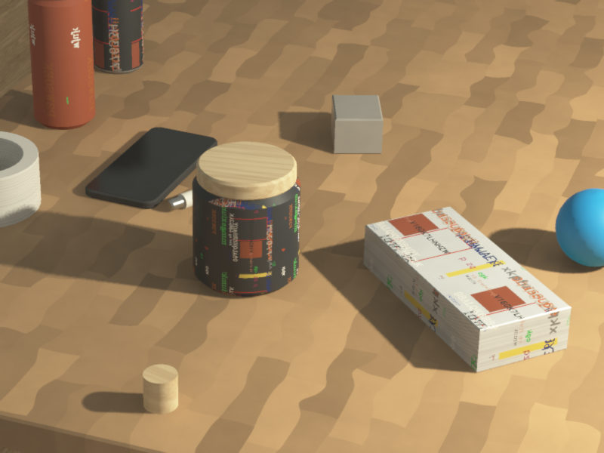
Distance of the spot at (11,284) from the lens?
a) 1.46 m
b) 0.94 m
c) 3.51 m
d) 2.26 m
a

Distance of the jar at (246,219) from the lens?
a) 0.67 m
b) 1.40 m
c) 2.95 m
b

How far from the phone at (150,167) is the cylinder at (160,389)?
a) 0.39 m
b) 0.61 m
a

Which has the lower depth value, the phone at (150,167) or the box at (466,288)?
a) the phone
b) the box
b

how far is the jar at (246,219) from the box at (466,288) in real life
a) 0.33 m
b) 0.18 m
b

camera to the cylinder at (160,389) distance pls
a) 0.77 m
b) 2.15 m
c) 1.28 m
c

